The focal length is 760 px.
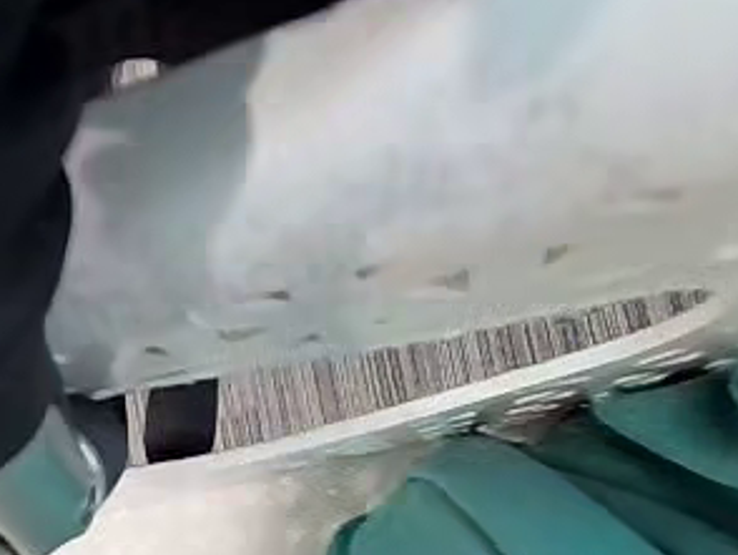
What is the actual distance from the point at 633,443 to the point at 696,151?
0.12 metres

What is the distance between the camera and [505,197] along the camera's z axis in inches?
2.70

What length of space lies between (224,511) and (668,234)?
0.18 metres

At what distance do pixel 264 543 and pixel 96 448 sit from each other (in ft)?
0.48

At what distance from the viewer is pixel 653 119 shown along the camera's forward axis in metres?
0.07

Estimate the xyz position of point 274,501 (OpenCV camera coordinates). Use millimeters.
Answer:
(-28, 69, 228)

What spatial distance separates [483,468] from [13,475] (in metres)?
0.12

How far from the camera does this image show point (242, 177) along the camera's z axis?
0.07 metres

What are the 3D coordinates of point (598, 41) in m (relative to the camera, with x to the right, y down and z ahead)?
(0.016, -0.017, 0.063)

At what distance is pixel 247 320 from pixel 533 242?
0.090 feet

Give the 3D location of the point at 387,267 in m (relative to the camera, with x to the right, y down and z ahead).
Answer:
(0.001, -0.001, 0.072)

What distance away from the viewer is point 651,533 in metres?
0.16

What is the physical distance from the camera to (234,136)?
66 mm

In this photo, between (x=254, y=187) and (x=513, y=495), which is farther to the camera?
(x=513, y=495)

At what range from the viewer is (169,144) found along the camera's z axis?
66 mm

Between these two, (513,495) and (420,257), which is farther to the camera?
(513,495)

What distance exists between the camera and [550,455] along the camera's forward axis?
0.18m

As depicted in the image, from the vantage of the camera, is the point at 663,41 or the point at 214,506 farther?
the point at 214,506

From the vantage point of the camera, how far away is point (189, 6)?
2.59 inches

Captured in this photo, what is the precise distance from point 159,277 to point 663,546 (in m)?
0.13

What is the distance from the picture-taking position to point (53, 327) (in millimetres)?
72

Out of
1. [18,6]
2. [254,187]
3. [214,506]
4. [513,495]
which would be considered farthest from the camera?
[214,506]

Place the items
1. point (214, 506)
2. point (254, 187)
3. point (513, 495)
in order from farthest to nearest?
1. point (214, 506)
2. point (513, 495)
3. point (254, 187)
